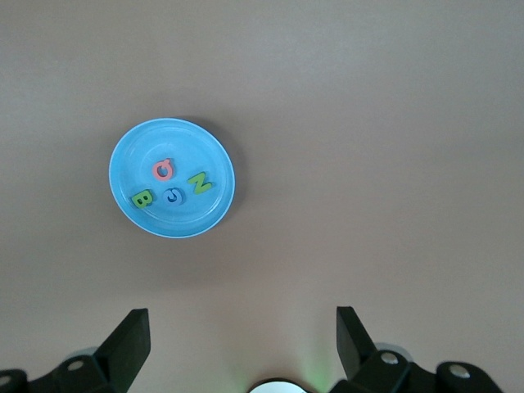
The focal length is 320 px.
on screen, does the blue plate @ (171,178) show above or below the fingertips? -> Above.
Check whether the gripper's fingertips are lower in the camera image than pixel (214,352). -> No.
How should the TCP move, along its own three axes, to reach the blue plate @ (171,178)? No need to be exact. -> Left: 137 mm, then up: 50 mm, then forward: 364 mm.
